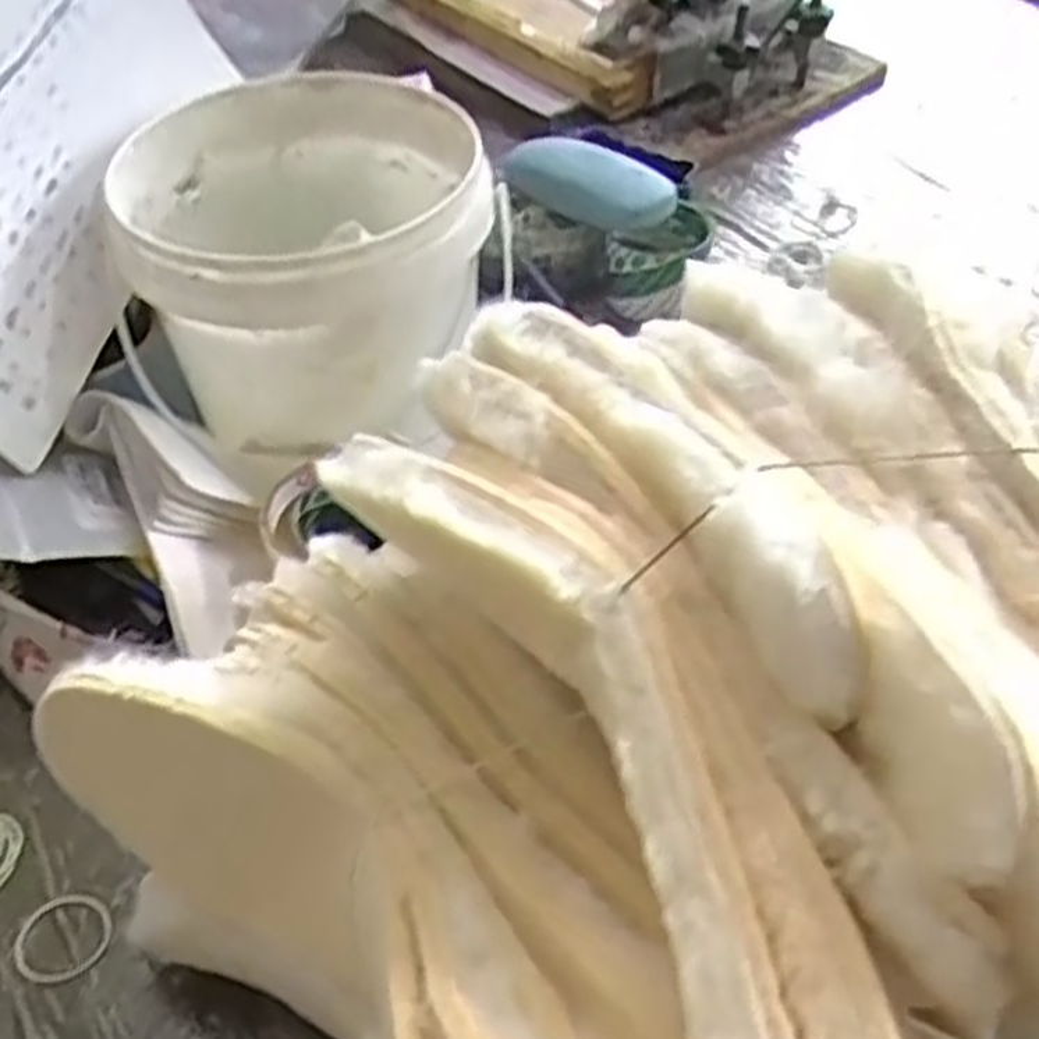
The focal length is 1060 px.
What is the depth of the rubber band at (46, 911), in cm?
49.5
